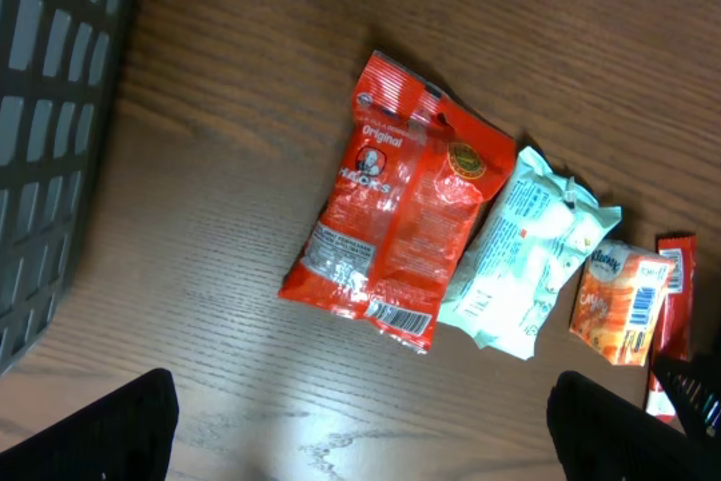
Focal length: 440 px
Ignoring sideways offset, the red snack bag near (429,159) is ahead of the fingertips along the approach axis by 182 millimeters.
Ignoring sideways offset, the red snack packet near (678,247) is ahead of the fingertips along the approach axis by 213 millimeters.
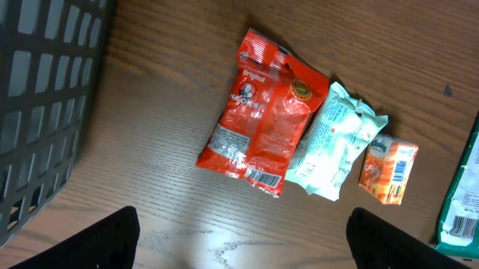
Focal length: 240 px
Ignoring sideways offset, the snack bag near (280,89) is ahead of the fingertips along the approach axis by 182 millimeters.
